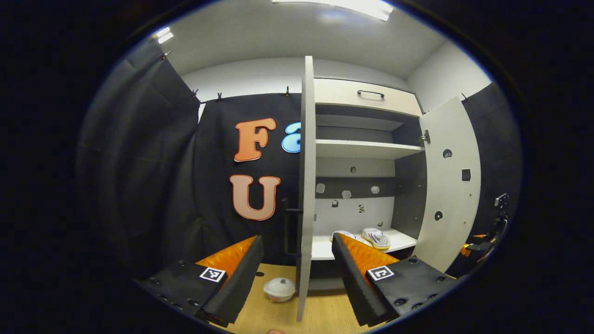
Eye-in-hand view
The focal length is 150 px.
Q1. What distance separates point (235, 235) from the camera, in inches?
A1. Approx. 32.5in.

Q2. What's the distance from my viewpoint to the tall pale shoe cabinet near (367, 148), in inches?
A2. Approx. 20.7in.

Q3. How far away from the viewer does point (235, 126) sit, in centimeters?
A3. Approx. 91.1cm.

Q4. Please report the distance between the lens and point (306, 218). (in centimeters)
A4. Approx. 20.0cm.

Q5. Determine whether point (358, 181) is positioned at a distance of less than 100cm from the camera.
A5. Yes.

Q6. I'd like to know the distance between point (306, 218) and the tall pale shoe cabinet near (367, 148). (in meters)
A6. Approx. 0.449m.

